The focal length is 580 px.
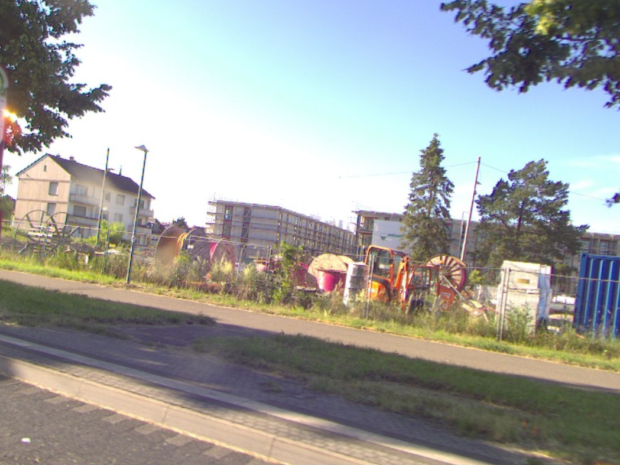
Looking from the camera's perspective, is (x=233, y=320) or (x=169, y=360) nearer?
(x=169, y=360)

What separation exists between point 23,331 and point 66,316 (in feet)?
6.61

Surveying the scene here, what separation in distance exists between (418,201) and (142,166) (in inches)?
2331

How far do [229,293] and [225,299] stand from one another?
0.31m

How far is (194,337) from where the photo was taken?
9.57m

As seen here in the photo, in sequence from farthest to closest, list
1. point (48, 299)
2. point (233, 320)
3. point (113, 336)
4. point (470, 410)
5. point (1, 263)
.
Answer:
1. point (1, 263)
2. point (233, 320)
3. point (48, 299)
4. point (113, 336)
5. point (470, 410)

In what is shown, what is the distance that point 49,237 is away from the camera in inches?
957

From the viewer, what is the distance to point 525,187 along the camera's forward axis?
237 feet

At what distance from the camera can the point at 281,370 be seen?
24.3 ft

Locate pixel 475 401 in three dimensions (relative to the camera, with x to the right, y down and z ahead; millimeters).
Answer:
(2122, 2128, 7805)

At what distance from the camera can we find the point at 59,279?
65.3 feet

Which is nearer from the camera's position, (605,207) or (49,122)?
(605,207)

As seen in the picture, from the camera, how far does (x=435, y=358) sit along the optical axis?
12013mm

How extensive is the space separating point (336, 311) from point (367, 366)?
327 inches

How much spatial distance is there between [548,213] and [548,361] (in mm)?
58998

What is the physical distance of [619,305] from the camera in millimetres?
16112

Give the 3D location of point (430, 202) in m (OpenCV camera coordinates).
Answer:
(14.30, -3.39, 73.57)

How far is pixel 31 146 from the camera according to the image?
8991mm

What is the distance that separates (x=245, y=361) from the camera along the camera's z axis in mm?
7560

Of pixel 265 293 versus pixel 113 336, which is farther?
pixel 265 293

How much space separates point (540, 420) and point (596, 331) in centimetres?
1076

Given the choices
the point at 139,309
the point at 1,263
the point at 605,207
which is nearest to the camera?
the point at 605,207

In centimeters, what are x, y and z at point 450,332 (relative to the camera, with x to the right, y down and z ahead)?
(368, 257, 1597)
